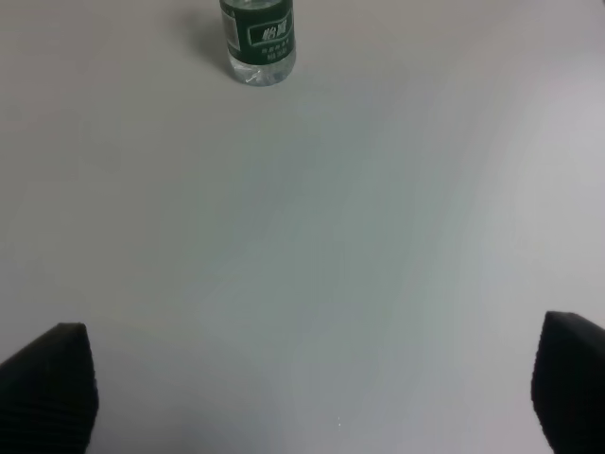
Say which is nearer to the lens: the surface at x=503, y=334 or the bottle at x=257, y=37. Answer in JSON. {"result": "surface at x=503, y=334"}
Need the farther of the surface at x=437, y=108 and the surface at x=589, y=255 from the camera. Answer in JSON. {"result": "surface at x=437, y=108"}
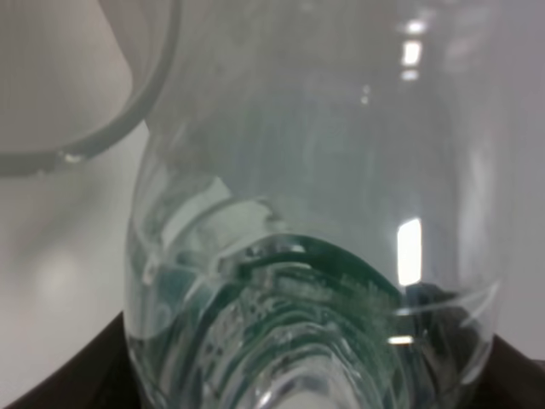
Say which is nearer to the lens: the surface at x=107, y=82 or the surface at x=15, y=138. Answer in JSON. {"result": "surface at x=15, y=138"}
